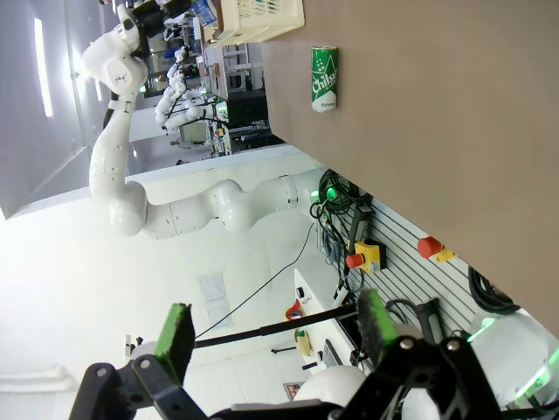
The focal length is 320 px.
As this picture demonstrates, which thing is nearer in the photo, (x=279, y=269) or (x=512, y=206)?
(x=512, y=206)

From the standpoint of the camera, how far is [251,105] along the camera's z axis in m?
2.941

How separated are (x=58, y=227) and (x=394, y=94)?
2.077 meters

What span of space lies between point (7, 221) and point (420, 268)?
7.735 ft

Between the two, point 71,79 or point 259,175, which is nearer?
point 259,175

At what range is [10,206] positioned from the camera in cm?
171.6

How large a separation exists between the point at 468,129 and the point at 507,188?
0.290ft

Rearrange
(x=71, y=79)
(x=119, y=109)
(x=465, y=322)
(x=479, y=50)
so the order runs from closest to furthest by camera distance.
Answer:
(x=479, y=50), (x=465, y=322), (x=119, y=109), (x=71, y=79)

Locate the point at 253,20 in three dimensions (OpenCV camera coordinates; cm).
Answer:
(-5.5, -43.7, 61.0)

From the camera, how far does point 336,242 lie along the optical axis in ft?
3.446

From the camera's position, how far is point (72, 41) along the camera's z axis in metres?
2.984

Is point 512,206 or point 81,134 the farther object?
point 81,134

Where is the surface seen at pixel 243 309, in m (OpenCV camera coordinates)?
(-0.274, 0.720, 2.362)

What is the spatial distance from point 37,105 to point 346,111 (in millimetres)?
3022

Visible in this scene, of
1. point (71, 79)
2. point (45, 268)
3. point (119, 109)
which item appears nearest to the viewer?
point (119, 109)

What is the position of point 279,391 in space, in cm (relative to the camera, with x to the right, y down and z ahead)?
(1.2, 148.3, 239.0)

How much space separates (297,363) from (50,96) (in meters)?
3.591

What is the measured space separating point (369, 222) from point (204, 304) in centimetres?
171.6

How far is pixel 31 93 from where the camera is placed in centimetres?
209.0

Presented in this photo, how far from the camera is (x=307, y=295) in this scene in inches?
49.14

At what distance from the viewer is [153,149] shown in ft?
19.040

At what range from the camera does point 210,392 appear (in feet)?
7.743

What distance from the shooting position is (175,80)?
262.7 cm
